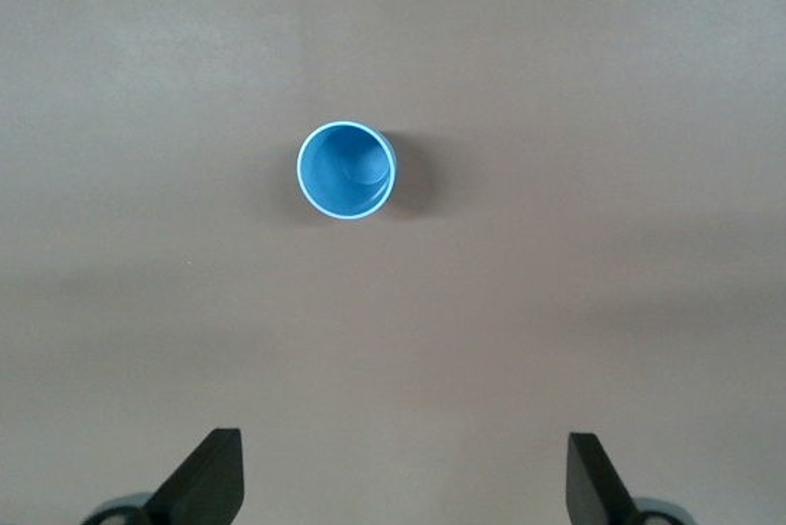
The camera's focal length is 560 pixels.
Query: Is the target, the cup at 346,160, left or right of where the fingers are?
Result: Left.
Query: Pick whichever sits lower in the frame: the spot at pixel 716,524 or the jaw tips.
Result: The spot at pixel 716,524.
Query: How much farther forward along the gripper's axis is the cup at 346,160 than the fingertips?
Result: About 391 millimeters.
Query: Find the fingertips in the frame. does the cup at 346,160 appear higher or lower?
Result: Higher.
